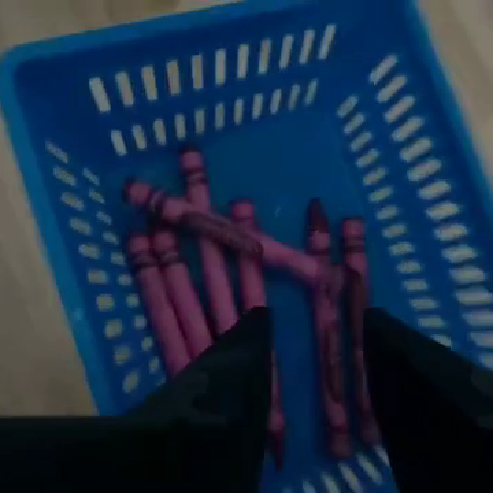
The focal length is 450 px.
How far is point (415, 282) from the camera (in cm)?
16.4
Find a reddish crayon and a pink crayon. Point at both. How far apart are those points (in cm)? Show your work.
Reddish crayon: at (352, 225), depth ~ 16.6 cm
Pink crayon: at (167, 329), depth ~ 14.5 cm
Offset in the image plane ~ 7.2 cm
Depth offset = 16.6 - 14.5 = 2.1 cm
Total distance = sqrt(offset in the image plane**2 + depth offset**2) = sqrt(7.2**2 + 2.1**2) = 7.5 cm
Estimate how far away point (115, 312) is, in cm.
12.0
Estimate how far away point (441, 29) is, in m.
0.201
